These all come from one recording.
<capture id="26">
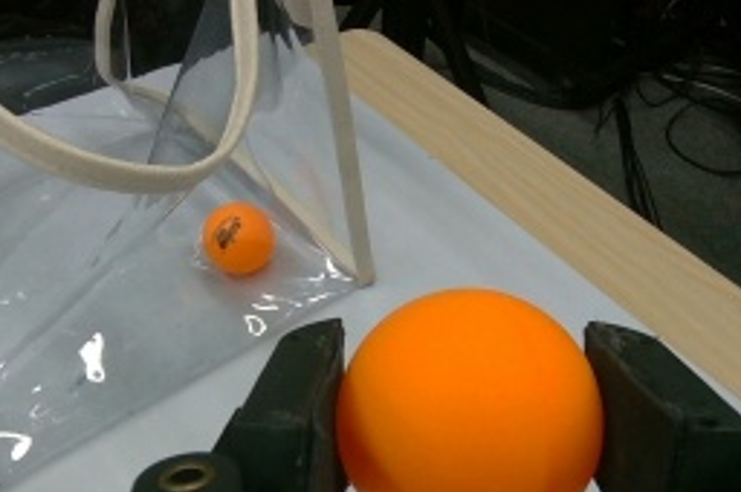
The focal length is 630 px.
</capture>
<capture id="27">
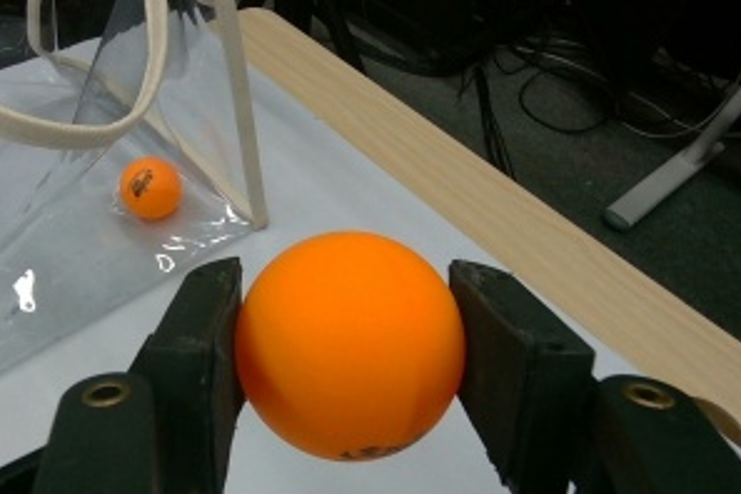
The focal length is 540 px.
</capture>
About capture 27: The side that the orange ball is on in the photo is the left.
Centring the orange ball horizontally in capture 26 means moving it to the right.
